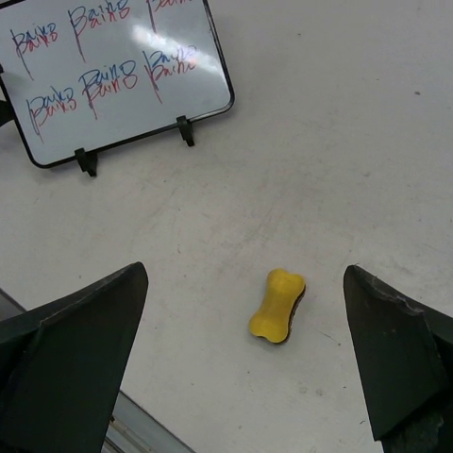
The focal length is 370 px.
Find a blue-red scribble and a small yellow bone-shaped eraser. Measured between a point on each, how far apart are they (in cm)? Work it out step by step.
Blue-red scribble: pixel (101, 82), depth ≈ 48.7 cm
Small yellow bone-shaped eraser: pixel (285, 288), depth ≈ 37.5 cm
Difference across the image ≈ 34.8 cm
Depth difference = 48.7 − 37.5 = 11.2 cm
Total distance = √(difference across the image² + depth difference²) = √(34.8² + 11.2²) = 36.6 cm
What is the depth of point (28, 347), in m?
0.074
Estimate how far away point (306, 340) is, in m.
0.368
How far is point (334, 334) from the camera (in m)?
0.365
